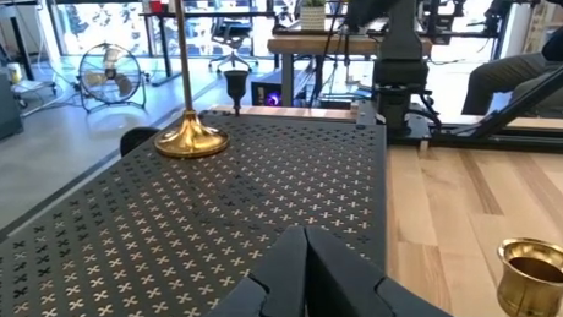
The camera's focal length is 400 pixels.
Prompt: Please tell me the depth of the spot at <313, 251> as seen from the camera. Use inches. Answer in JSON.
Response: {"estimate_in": 3}

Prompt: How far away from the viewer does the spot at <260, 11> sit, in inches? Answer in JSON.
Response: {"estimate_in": 182}

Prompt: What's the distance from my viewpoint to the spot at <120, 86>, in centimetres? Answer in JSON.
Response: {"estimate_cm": 415}

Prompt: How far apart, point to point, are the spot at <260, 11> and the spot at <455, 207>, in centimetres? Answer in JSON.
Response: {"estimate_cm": 447}

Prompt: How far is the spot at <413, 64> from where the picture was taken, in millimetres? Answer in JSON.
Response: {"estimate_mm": 692}

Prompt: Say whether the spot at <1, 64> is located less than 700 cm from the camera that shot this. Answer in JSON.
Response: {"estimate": true}

